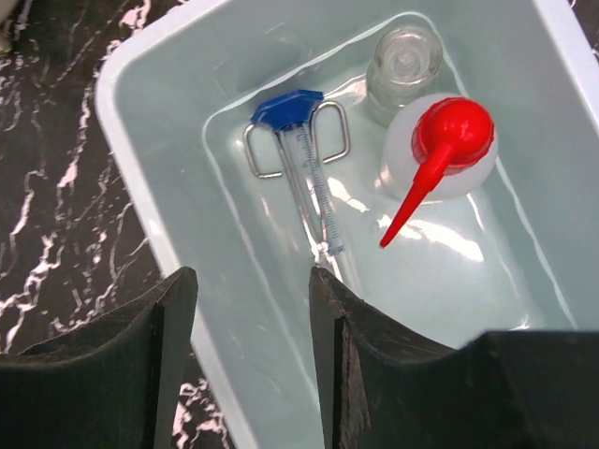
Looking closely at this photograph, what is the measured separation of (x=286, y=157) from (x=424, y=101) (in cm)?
14.0

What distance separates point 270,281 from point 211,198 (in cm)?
9.1

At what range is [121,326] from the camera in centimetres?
8.6

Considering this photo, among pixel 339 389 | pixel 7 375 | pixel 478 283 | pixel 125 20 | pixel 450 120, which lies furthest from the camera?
pixel 125 20

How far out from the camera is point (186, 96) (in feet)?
0.849

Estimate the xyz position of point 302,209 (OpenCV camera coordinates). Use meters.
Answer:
(0.002, -0.013, 0.334)

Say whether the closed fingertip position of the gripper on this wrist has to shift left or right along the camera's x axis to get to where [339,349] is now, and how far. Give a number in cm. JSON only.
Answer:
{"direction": "right", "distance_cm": 2.7}

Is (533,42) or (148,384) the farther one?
(533,42)

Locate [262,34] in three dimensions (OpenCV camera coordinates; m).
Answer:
(-0.023, -0.115, 0.245)

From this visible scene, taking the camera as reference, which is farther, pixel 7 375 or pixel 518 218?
pixel 518 218

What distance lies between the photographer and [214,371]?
0.661 feet

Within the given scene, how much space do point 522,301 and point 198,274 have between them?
23.1 centimetres

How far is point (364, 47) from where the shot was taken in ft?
1.014

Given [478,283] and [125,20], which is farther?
[125,20]

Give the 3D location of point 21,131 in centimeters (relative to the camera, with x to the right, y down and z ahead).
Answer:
(-27.5, -9.2, 38.0)

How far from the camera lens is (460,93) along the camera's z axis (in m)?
0.289

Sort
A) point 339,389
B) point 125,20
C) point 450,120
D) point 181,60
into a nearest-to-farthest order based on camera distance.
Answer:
point 339,389 < point 450,120 < point 181,60 < point 125,20

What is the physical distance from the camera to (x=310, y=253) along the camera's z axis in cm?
33.4

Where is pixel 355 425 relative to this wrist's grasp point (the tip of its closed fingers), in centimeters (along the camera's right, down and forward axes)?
(2.9, 1.8, -7.4)

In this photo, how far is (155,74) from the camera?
221 mm

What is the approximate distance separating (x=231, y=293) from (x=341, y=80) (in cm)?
19.1

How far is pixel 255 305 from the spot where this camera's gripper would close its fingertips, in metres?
0.136

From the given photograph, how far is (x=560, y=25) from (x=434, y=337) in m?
0.223

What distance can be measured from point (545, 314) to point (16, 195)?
46.6 centimetres

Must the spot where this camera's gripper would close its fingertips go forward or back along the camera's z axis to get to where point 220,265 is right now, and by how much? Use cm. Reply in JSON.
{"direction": "forward", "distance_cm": 9.7}

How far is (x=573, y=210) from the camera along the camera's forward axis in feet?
0.690

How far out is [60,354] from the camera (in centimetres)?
6.6
